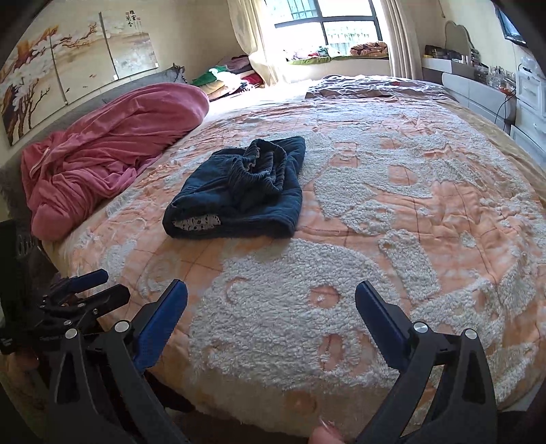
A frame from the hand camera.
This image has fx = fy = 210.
| dist the surface at <445, 220> to the surface at <361, 165> (centimetres) | 16.3 |
| the surface at <341, 325> depth (centimetres) | 13.7 |
| nearer of the surface at <270, 96> and the surface at <243, 119> | surface at <243, 119> |
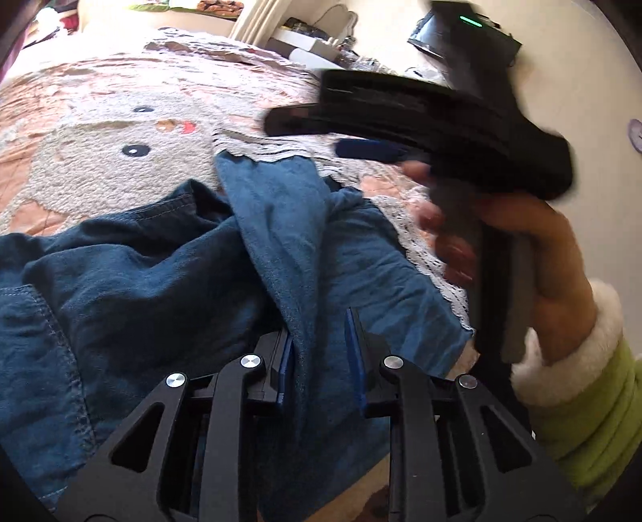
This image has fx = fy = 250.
| dist the surface at <308, 205> to the surface at <334, 382> (centimetres) | 12.2 |
| the surface at <292, 314> depth (centimetres) | 10.9 |
| nearer of the surface at <308, 205> and the surface at <161, 330> | surface at <161, 330> |
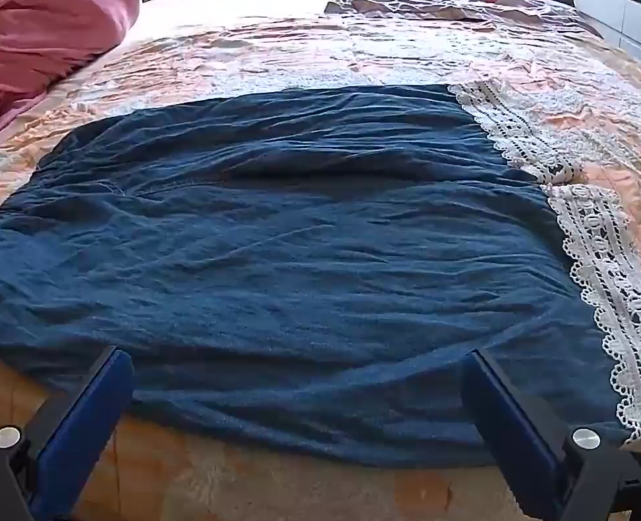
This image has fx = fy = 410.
| dist the surface at <149, 257> to the surface at <555, 423> (centimetres) | 23.1 |
| the surface at <486, 22> depth (centimetres) | 72.1 |
| nearer of the surface at <555, 423> and the surface at <390, 402> | surface at <555, 423> |
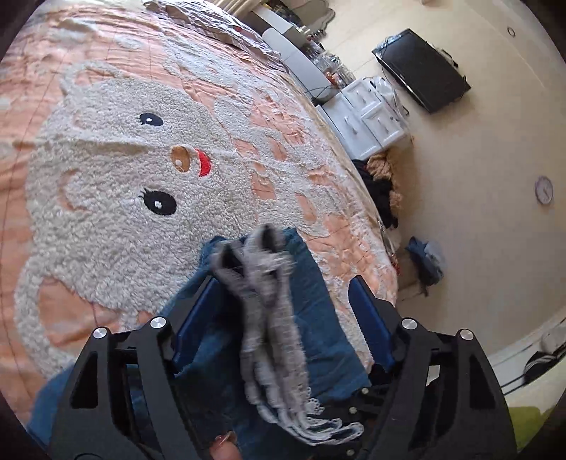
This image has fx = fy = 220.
| dist the surface at <399, 165> to the surface at <380, 142> (centimetres) | 37.3 |
| the surface at <140, 98> depth (centimetres) | 19.3 |
| nearer of the surface at <399, 165> and the surface at <343, 291> | surface at <343, 291> |
